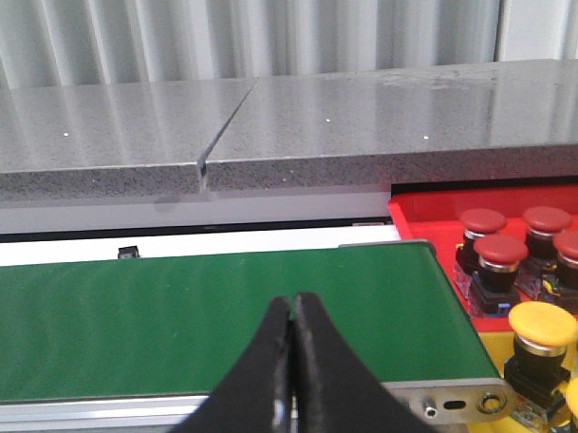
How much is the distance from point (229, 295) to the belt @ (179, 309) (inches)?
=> 1.4
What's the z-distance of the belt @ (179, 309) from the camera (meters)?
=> 0.330
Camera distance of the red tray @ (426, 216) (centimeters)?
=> 55.8
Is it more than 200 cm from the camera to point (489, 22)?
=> Nope.
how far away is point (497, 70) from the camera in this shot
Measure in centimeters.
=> 93.8
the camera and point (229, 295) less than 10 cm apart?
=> Nope.
